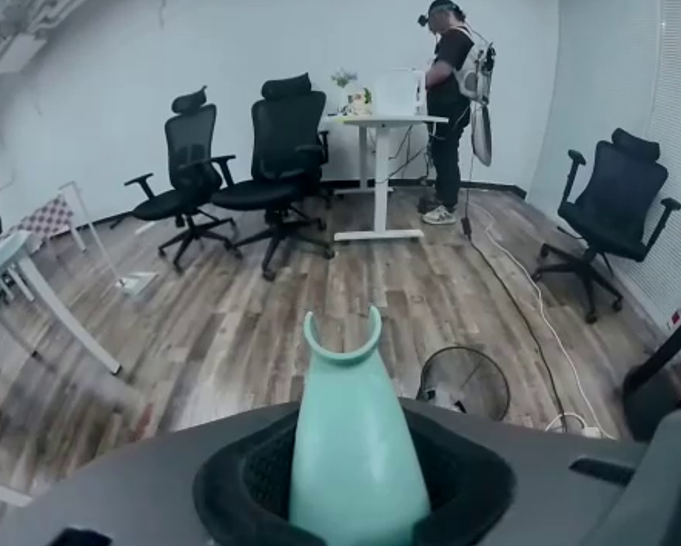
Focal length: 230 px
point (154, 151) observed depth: 210 cm
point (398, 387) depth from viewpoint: 76 cm
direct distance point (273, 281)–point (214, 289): 35 cm
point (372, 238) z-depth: 147 cm
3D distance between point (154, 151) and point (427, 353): 324 cm
